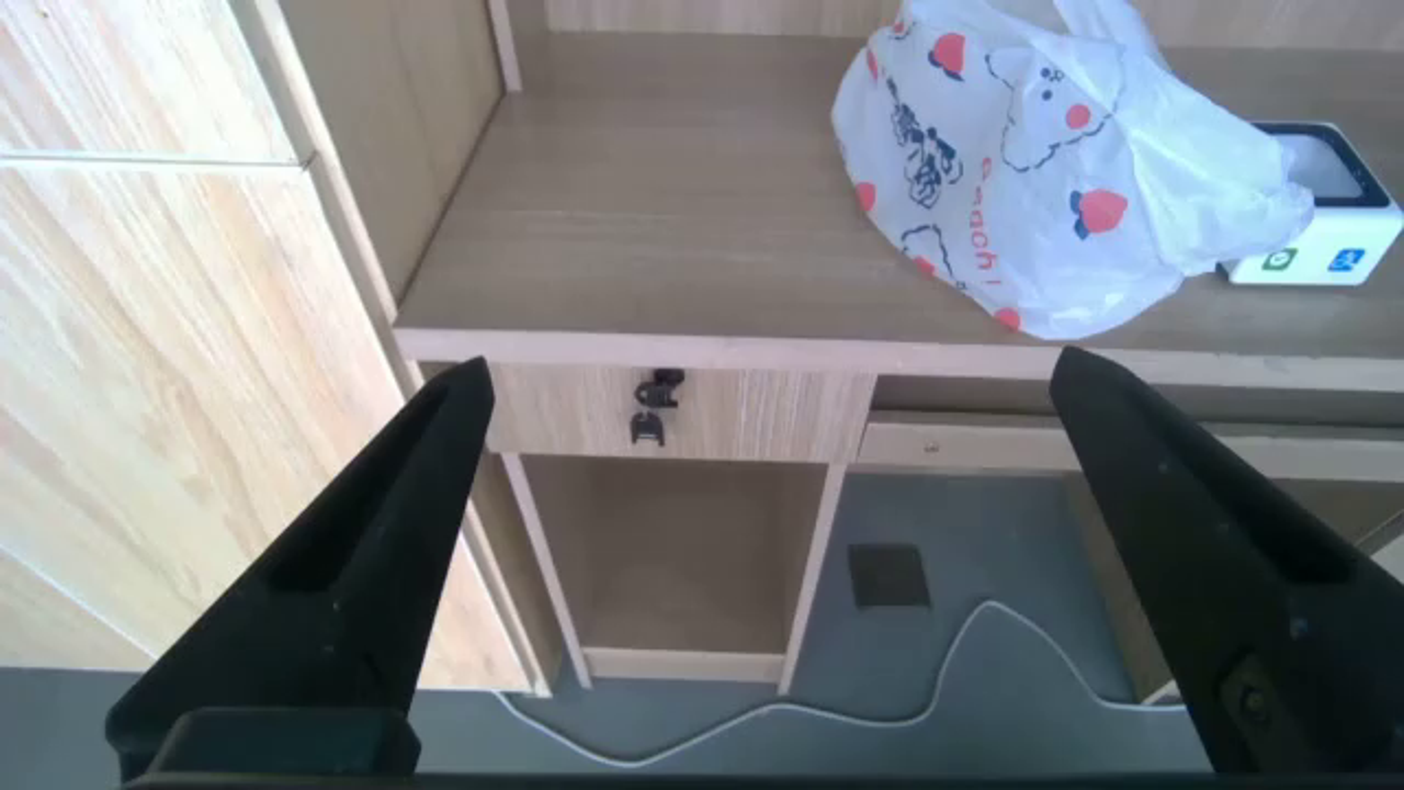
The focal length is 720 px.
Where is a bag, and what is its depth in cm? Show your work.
Location: (1065, 183)
Endpoints: (950, 281), (1158, 55)
Apparent size = sqrt((1158 - 950)^2 + (281 - 55)^2) = 307 px
True size: about 16.0 cm
Distance = focal length * true size / apparent size = 720 * 16.0 / 307 = 37.5 cm
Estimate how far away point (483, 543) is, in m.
0.674
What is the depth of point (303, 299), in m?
0.448
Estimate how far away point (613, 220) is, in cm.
53.9
